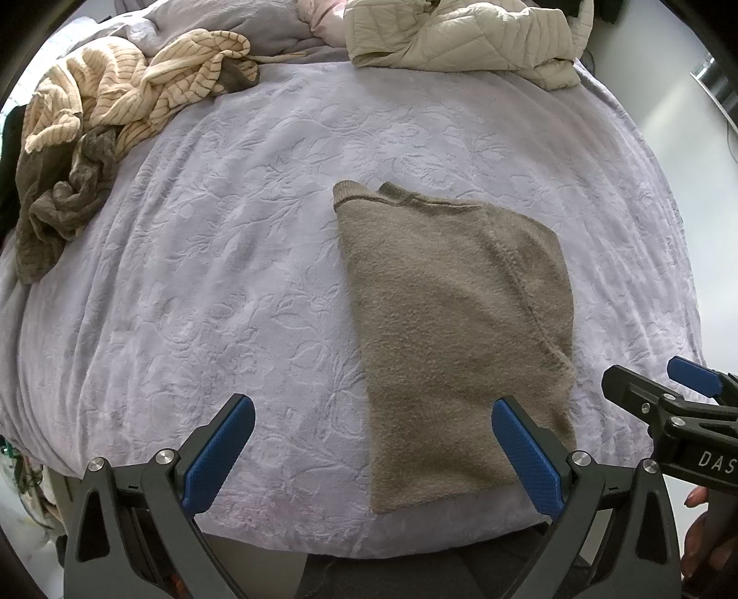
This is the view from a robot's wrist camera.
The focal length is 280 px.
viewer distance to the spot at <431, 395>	22.0 cm
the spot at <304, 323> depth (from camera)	27.0 cm
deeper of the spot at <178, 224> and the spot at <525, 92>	The spot at <525, 92>
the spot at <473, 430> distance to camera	21.7 cm
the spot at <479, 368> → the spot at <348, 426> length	12.9 cm
